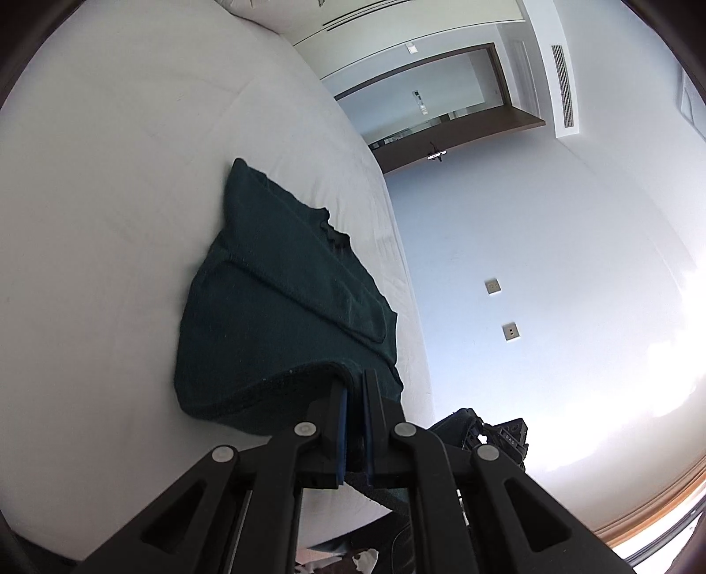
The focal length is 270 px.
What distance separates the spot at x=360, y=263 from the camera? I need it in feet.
Approximately 1.9 feet.
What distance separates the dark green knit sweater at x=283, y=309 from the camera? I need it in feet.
Approximately 1.0 feet.
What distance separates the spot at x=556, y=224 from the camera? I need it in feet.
Approximately 4.7 feet.
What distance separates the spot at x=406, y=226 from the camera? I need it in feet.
Approximately 6.7 feet.
